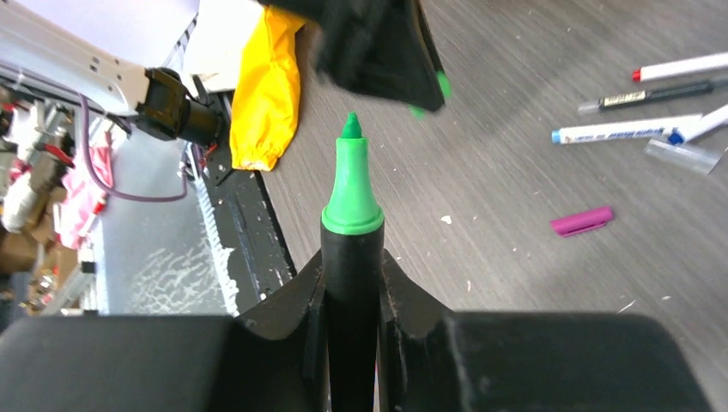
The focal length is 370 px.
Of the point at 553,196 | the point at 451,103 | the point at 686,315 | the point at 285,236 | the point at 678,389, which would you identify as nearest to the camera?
the point at 678,389

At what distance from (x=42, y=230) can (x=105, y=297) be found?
3014 mm

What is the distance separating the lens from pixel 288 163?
504 mm

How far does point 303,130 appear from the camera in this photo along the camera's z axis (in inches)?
19.64

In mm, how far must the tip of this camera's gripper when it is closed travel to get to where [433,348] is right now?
105

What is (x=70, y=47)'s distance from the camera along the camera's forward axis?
1.342 ft

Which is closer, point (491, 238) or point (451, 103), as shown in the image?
point (491, 238)

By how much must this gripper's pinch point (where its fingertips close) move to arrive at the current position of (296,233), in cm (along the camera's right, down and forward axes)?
(-7.6, 1.0, 32.0)

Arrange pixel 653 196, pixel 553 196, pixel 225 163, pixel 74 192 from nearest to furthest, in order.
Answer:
1. pixel 653 196
2. pixel 553 196
3. pixel 225 163
4. pixel 74 192

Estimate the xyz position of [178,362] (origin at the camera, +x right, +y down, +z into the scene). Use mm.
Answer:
(-17, 14, 34)

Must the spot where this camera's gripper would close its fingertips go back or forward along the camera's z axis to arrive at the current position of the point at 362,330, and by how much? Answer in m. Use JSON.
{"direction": "back", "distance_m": 0.042}

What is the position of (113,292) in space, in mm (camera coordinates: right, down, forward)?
(-486, 162, 727)

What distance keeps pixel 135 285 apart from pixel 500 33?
2.341ft

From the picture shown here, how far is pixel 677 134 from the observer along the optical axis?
246 mm

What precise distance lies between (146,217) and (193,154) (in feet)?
0.573

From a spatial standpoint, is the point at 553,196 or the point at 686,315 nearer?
the point at 686,315

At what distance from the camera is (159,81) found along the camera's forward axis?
50.9 cm

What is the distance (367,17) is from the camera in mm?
215

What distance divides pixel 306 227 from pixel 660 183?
34.5cm

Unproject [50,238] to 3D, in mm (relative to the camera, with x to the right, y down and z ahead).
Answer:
(-2438, 218, 2896)

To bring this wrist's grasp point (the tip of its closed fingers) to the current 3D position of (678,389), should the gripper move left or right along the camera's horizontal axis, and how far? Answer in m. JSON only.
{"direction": "right", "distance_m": 0.029}

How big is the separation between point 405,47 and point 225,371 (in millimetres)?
235

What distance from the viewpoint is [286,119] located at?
0.494 meters

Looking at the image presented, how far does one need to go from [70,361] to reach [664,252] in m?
0.326

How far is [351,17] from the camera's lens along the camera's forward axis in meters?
0.212

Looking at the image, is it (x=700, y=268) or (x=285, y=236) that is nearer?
(x=700, y=268)

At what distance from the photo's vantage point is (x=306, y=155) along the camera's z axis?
485 millimetres
